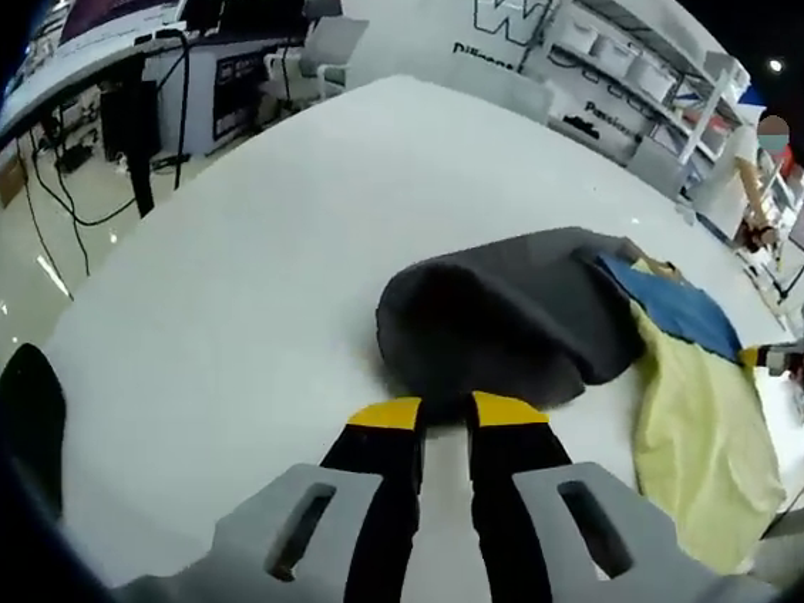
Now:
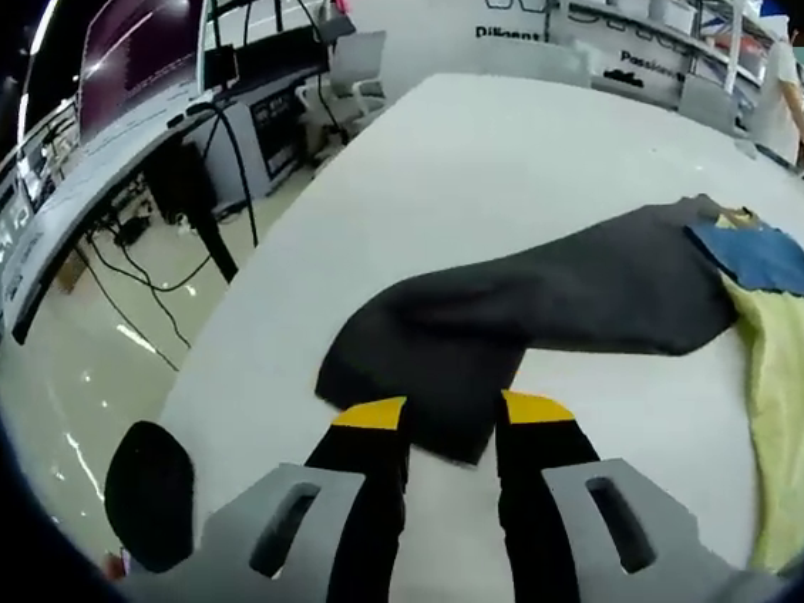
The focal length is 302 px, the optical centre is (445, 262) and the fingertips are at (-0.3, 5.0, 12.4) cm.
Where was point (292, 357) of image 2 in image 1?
[194, 314]
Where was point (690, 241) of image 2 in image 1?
[608, 273]
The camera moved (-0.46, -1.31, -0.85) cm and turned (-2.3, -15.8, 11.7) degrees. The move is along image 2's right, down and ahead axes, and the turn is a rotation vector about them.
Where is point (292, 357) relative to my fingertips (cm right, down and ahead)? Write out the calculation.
In image 1: (194, 314)
Lens distortion: too large to triangulate
Estimated depth ≈ 15.4 cm
Right of the camera ≈ -8.9 cm
Down from the camera ≈ 5.6 cm
From the fingertips = (right, down, depth) − fingertips = (-8.9, 5.6, 15.4) − (-0.3, 5.0, 12.4) = (-8.6, 0.6, 3.0) cm
Would the fingertips close on that exact spot? no
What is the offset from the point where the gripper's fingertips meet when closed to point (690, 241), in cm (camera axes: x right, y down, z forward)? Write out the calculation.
In image 1: (608, 273)
Lens distortion: too large to triangulate
Estimated depth ≈ 21.7 cm
Right of the camera ≈ 23.4 cm
Down from the camera ≈ -2.0 cm
From the fingertips = (right, down, depth) − fingertips = (23.4, -2.0, 21.7) − (-0.3, 5.0, 12.4) = (23.7, -7.0, 9.3) cm
Would the fingertips close on that exact spot? no
